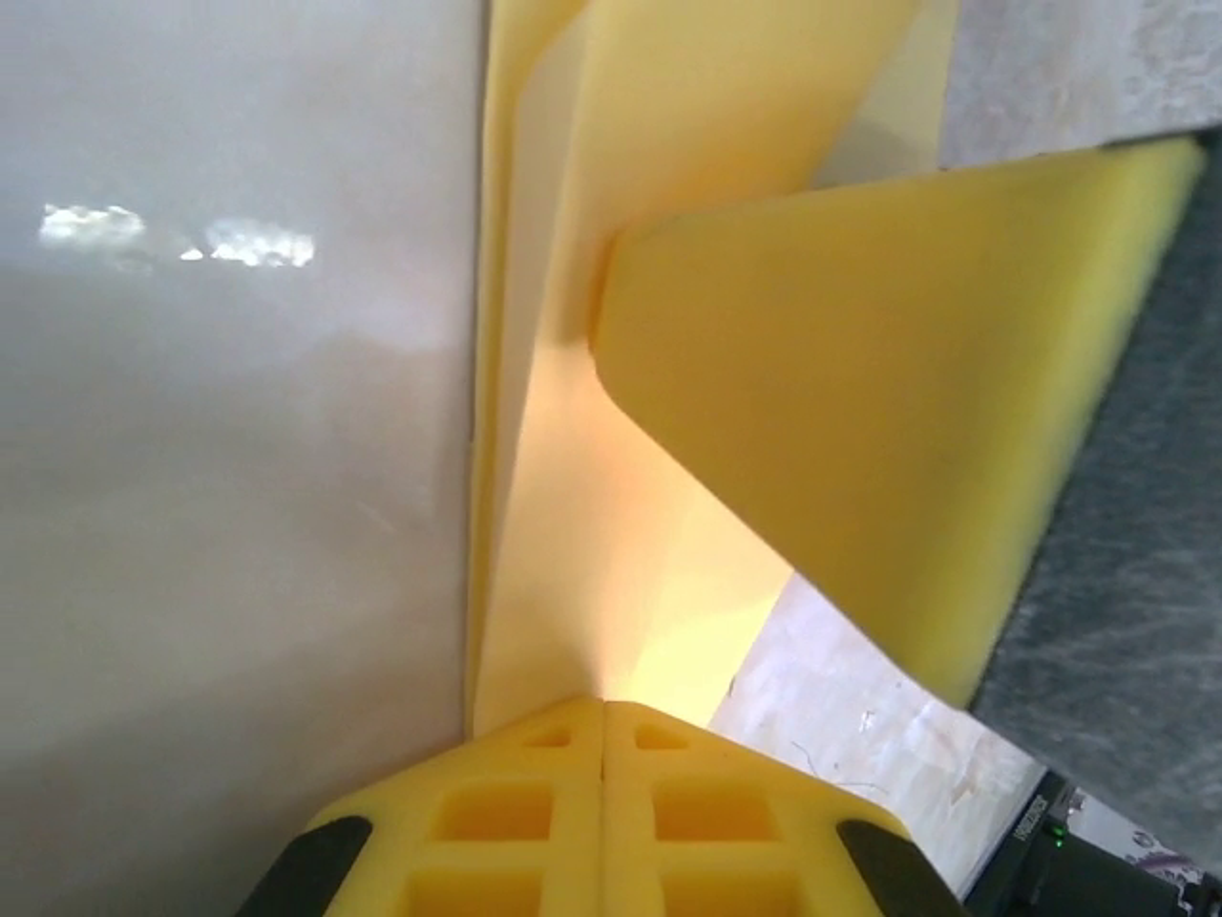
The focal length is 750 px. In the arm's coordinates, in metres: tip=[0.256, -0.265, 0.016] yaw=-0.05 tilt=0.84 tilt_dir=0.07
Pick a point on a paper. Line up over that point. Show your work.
Paper: pixel (573, 554)
Spot straight below the gripper: (580, 723)
Gap right in the picture: about -0.004 m
Gap up in the picture: about 0.027 m
Picture right, in the arm's axes = (cos(yaw), sin(yaw)) = (cos(-0.05), sin(-0.05)) = (0.999, -0.050)
Picture up, in the arm's axes = (-sin(yaw), cos(yaw)) = (0.050, 0.999)
Move = gap right * picture right + gap up * picture up = -0.004 * (0.999, -0.050) + 0.027 * (0.050, 0.999) = (-0.003, 0.027) m
New position = tip + move = (0.256, -0.265) + (-0.003, 0.027) = (0.253, -0.238) m
Distance to move = sqrt((-0.003)^2 + 0.027^2) = 0.027 m
Lined up already (within 0.02 m)? 0.027 >= 0.02, so no
